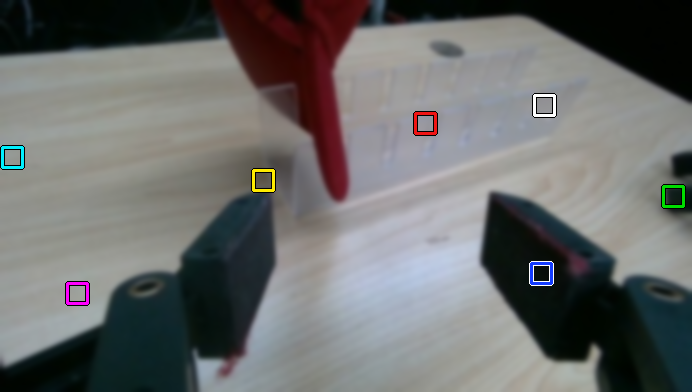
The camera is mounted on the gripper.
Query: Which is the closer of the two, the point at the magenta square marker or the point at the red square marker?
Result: The point at the magenta square marker.
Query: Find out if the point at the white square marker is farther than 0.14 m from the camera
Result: Yes.
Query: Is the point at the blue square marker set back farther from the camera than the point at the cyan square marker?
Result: No.
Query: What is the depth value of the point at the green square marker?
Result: 0.328 m.
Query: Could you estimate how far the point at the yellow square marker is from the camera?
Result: 0.298 m.
